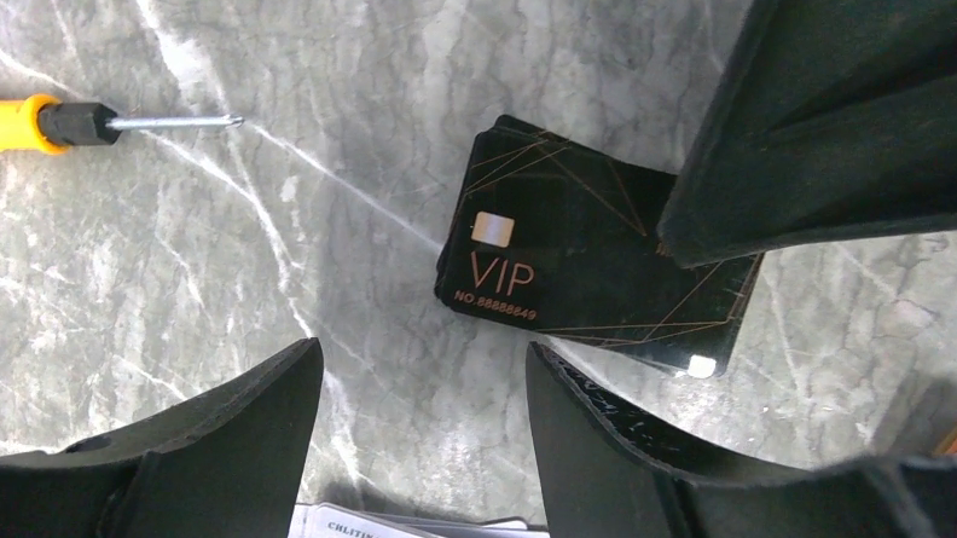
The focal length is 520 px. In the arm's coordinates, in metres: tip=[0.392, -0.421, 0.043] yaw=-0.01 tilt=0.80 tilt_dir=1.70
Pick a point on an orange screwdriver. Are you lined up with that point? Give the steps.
Orange screwdriver: at (40, 125)
Spot straight below the gripper: (435, 338)
Gap right in the picture ≈ -0.124 m
Gap up in the picture ≈ 0.068 m
Picture right, in the arm's axes = (cos(yaw), sin(yaw)) = (cos(-0.01), sin(-0.01)) = (1.000, -0.010)
Picture up, in the arm's axes = (-sin(yaw), cos(yaw)) = (0.010, 1.000)
Move = gap right × picture right + gap up × picture up = -0.124 × (1.000, -0.010) + 0.068 × (0.010, 1.000) = (-0.123, 0.069) m
New position = tip + move = (0.392, -0.421) + (-0.123, 0.069) = (0.269, -0.352) m
Distance to move = √((-0.123)² + 0.069²) = 0.141 m
Lined up (within 0.02 m)? 0.141 ≥ 0.02, so no
